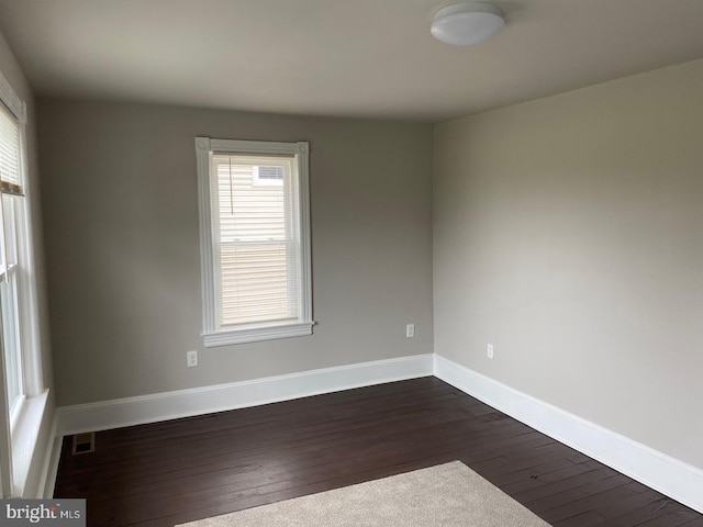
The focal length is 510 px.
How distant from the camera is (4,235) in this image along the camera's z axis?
220cm

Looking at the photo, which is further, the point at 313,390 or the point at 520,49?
the point at 313,390

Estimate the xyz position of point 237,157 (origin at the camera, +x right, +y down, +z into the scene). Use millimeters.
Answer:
(-872, -813, 3893)

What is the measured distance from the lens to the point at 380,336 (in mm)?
4512

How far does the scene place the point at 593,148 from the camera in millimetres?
3096

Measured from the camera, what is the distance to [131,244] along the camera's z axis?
361cm

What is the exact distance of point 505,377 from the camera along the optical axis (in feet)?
12.8

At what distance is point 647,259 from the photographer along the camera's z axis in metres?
2.81

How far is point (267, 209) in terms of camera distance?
403cm

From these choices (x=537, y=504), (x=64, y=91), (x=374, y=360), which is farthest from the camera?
(x=374, y=360)

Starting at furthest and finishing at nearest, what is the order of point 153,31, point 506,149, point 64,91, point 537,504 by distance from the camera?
point 506,149 > point 64,91 > point 537,504 > point 153,31

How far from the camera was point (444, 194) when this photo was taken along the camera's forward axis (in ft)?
14.7

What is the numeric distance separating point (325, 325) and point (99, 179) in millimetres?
2036

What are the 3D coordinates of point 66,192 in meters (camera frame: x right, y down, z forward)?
(-1.92, -0.48, 3.42)

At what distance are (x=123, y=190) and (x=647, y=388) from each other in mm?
3554

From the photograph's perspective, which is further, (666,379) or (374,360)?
(374,360)

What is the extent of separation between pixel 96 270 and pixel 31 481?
5.43 feet

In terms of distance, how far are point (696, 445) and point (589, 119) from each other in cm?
192

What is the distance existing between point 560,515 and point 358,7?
2.54 m

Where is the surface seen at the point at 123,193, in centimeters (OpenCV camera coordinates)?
(-160, -49, 356)

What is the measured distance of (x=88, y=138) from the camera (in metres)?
3.45

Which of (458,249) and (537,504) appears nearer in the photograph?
(537,504)

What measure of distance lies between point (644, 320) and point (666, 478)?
2.81 feet
